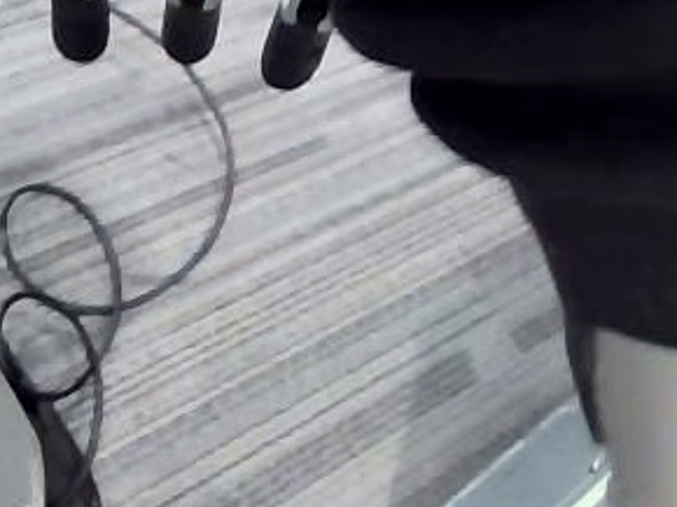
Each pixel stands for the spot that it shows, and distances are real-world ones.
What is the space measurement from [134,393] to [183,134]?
21.0cm

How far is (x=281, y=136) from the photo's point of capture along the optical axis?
0.604 m

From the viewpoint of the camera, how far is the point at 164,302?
53.3 centimetres

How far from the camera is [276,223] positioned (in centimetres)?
58.2

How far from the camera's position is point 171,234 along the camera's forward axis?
21.52 inches

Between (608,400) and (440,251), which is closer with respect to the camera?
(608,400)

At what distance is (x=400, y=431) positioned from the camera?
0.574 m

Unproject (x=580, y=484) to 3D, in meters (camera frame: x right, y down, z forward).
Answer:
(0.154, 0.148, 0.517)

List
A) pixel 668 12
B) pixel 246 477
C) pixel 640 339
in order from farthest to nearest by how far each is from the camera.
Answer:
pixel 246 477 > pixel 640 339 > pixel 668 12

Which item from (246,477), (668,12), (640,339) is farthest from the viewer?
(246,477)

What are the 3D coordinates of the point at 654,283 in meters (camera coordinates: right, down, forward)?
(0.035, 0.003, 0.088)

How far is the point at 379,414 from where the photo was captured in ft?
1.874

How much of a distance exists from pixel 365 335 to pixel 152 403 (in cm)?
17.5

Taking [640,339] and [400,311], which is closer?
[640,339]

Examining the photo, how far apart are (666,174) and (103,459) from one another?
19.25 inches

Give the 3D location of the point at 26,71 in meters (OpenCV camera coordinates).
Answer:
(-0.253, -0.146, 0.530)

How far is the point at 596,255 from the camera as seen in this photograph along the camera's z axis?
8.8 centimetres

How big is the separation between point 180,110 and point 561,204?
0.529 metres

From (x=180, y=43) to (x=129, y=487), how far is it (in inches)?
15.77

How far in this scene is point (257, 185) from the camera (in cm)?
58.4

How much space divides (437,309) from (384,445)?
0.118 m

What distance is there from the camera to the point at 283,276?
572 mm

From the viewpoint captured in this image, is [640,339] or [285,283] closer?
[640,339]
